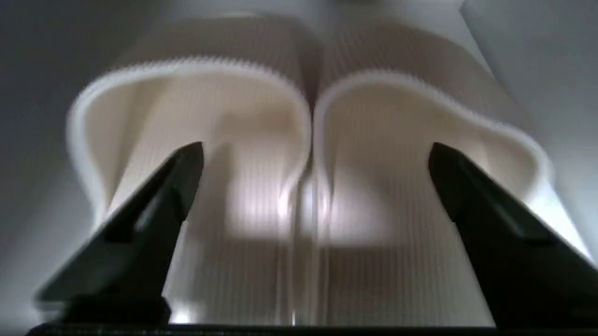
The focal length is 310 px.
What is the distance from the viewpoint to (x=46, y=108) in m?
0.211

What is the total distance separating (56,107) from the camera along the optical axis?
0.700 feet

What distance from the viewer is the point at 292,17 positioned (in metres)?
0.241
